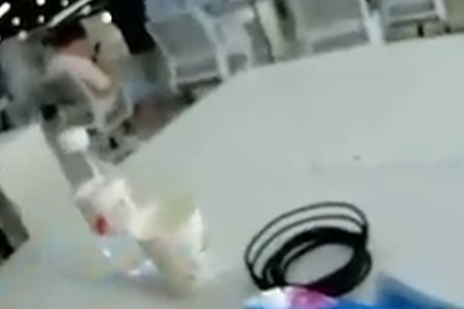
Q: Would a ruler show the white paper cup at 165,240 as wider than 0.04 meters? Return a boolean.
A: True
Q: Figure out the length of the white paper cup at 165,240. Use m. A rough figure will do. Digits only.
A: 0.09
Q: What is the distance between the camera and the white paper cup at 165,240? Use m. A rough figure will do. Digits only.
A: 0.33
